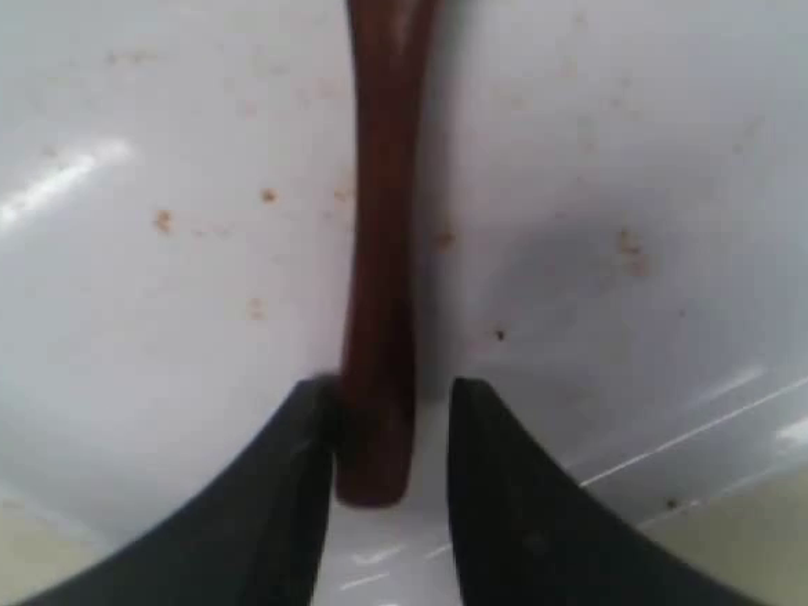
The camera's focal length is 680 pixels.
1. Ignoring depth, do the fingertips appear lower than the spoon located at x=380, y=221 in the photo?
Yes.
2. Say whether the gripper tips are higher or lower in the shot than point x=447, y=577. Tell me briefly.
In the shot, the gripper tips appear higher than point x=447, y=577.
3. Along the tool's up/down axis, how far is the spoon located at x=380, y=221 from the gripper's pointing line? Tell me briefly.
About 39 mm up.
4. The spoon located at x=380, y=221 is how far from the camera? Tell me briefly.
103 mm, roughly.
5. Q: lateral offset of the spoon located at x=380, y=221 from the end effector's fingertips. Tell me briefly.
Just about 2 mm left.
